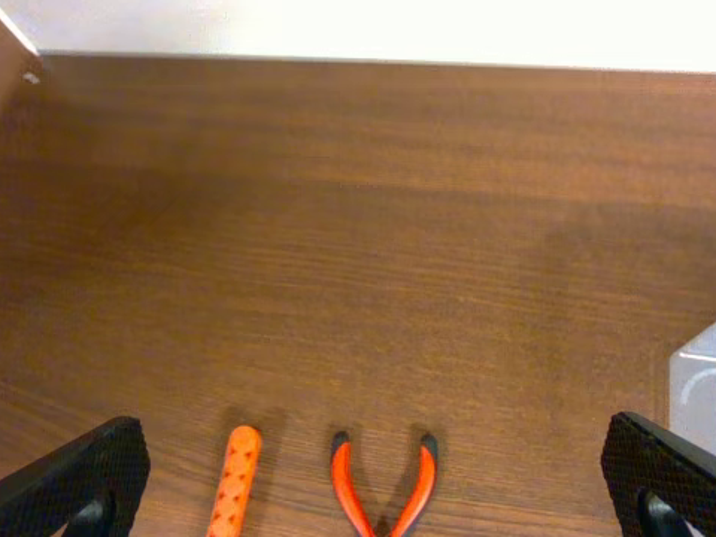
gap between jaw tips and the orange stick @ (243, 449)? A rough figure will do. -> Roughly 275 millimeters
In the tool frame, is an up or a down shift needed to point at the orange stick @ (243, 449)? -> Down
